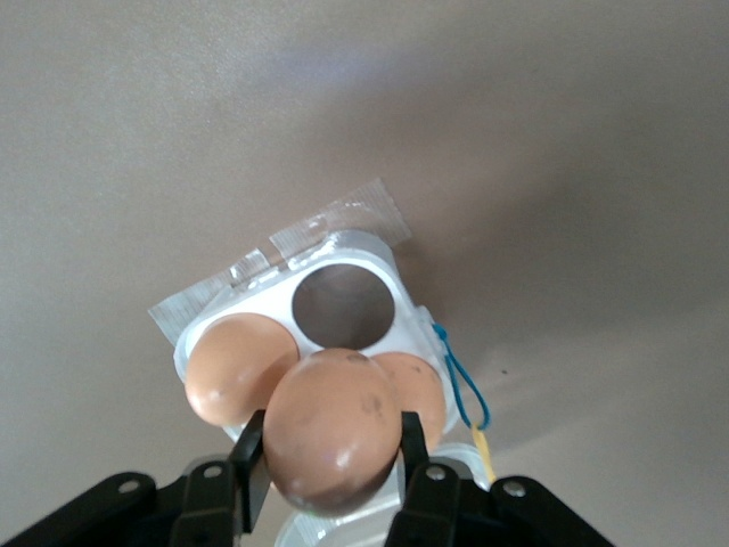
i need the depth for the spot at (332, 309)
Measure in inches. 8.2
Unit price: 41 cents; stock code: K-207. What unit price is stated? The stated unit price is 41 cents.
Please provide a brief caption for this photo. Robot gripper with brown eggs and a white holder
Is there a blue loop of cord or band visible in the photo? Yes, there is.
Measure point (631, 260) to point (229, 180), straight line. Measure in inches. 7.3
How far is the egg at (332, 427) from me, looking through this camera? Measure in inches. 4.9
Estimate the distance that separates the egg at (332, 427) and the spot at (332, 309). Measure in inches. 3.4
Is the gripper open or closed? The gripper is partly open, with its black fingers on either side of a brown egg.
